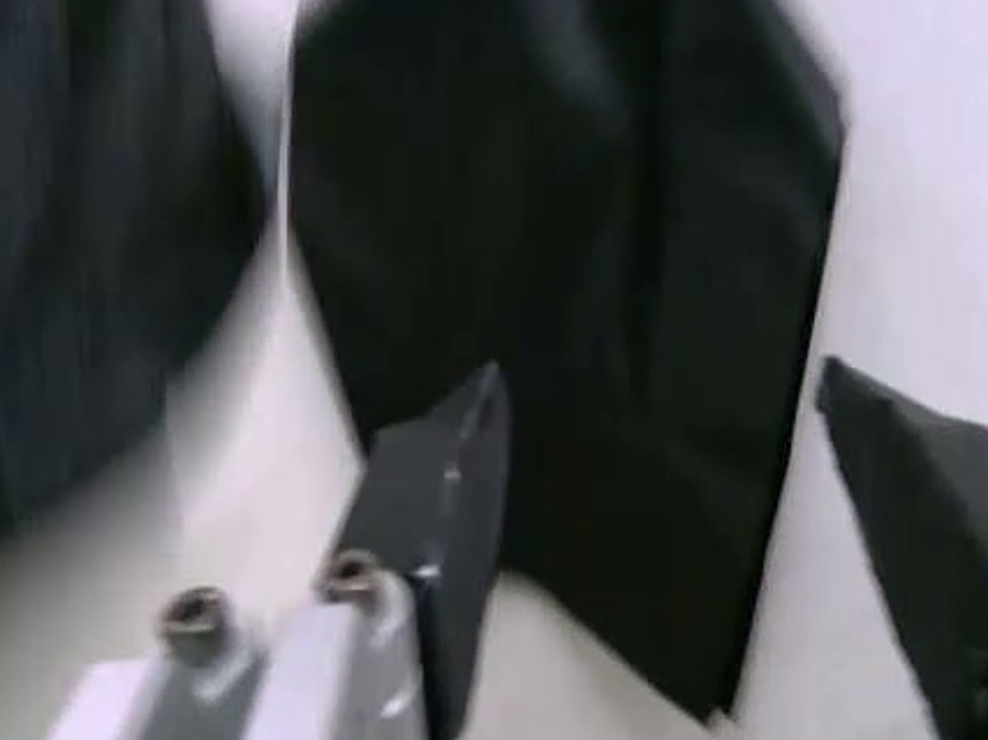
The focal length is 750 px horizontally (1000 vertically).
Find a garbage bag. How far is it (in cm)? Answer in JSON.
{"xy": [563, 132], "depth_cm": 39.0}
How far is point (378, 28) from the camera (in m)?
0.400
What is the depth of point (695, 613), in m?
0.415
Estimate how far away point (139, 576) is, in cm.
58.7
